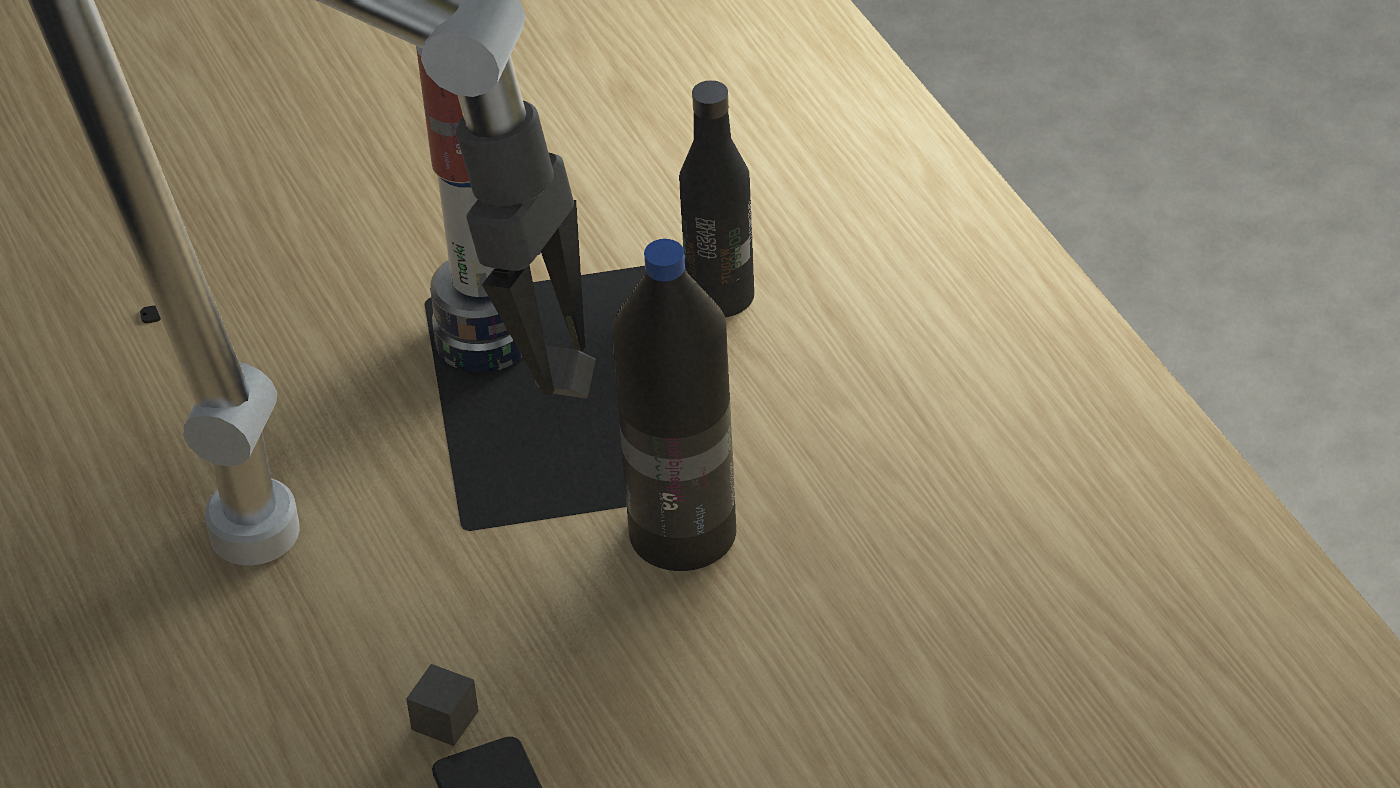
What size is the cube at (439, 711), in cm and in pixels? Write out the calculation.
Real span ≈ 5.2 cm
Edge pixels: (430, 736), (454, 672)
Span in the image = sqrt((454 - 430)^2 + (736 - 672)^2) = 68 px
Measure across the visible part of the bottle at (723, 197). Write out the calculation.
Real span ≈ 5.9 cm
Edge pixels: (680, 200), (750, 196)
Span in the image = sqrt((750 - 680)^2 + (200 - 196)^2) = 70 px
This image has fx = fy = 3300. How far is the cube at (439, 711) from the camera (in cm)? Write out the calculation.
Distance from the camera = focal length * real span / span in the image = 3300 * 5.2 / 68 = 252.4 cm
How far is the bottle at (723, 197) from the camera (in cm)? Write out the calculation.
Distance from the camera = focal length * real span / span in the image = 3300 * 5.9 / 70 = 278.1 cm
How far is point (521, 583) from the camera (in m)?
2.664
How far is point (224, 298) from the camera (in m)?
2.914
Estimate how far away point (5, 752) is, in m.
2.563
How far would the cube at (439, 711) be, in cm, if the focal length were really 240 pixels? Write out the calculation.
Distance from the camera = focal length * real span / span in the image = 240 * 5.2 / 68 = 18.4 cm
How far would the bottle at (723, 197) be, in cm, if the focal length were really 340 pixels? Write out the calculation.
Distance from the camera = focal length * real span / span in the image = 340 * 5.9 / 70 = 28.7 cm
